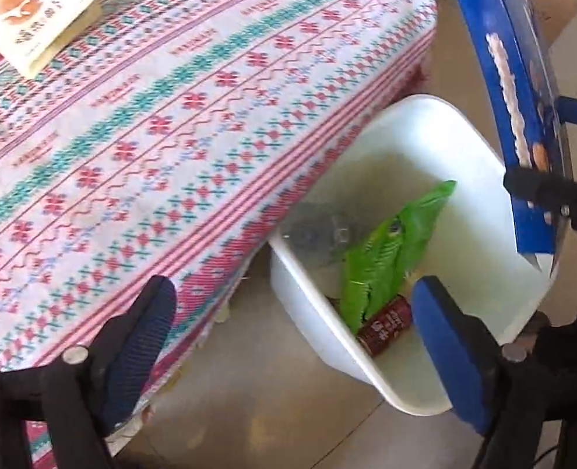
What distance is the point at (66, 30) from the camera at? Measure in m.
0.213 meters.
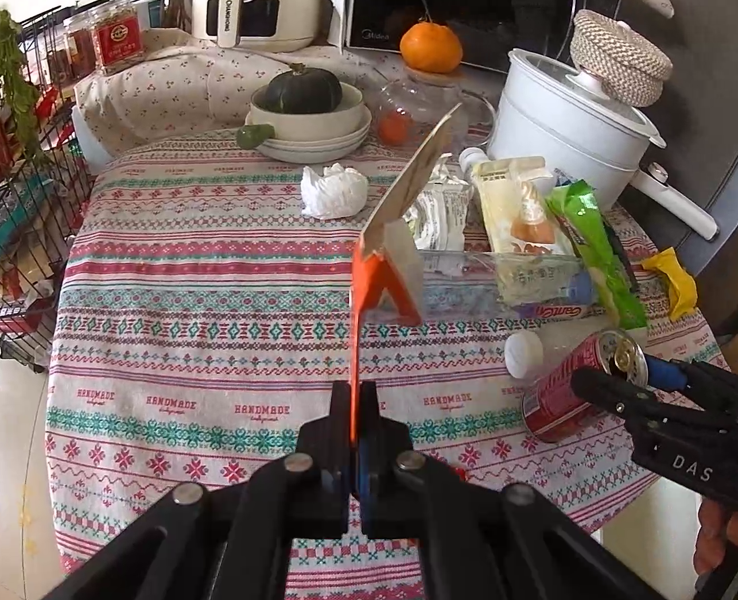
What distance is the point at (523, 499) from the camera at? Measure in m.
0.066 meters.
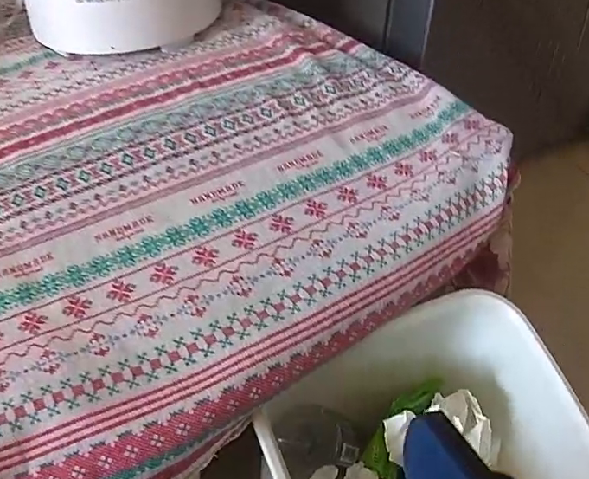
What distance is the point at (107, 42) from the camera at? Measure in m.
0.470 meters.
